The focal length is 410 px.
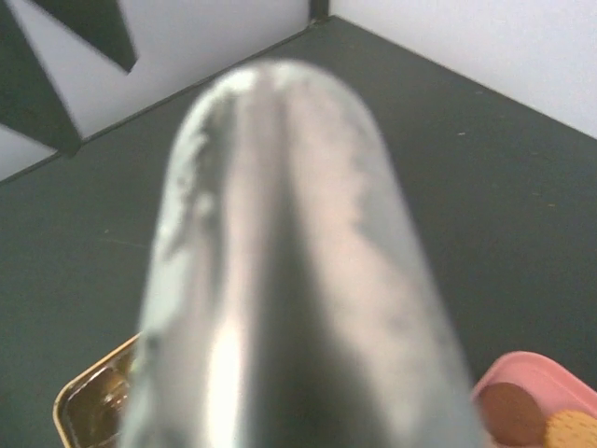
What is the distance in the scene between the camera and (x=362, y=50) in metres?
0.636

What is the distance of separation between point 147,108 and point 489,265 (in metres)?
0.475

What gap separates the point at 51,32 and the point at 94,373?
426mm

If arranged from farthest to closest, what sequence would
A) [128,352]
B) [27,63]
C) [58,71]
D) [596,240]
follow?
[58,71], [596,240], [128,352], [27,63]

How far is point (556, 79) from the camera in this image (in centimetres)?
52.7

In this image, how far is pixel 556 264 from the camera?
15.63 inches

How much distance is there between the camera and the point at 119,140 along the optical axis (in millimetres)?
518

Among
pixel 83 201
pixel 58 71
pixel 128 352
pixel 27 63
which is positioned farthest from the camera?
pixel 58 71

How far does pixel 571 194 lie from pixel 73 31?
0.487 meters

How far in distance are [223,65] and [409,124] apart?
34.7 centimetres

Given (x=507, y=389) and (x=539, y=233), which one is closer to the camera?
(x=507, y=389)

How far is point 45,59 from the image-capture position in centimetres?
48.9

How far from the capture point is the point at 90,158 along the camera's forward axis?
49.9cm

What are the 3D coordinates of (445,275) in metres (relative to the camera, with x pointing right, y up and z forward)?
(0.139, -0.049, 0.390)

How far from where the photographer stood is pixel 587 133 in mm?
536

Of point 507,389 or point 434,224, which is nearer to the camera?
point 507,389

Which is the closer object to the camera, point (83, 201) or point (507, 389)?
point (507, 389)

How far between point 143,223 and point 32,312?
13.6cm

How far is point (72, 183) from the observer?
47.4 cm

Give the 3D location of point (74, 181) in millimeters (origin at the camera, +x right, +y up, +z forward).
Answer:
(-273, 52, 475)

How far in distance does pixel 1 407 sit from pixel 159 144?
328 millimetres

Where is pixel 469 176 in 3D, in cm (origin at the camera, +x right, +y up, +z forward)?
(19.3, 5.3, 46.8)

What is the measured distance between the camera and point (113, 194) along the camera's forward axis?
46.1 cm
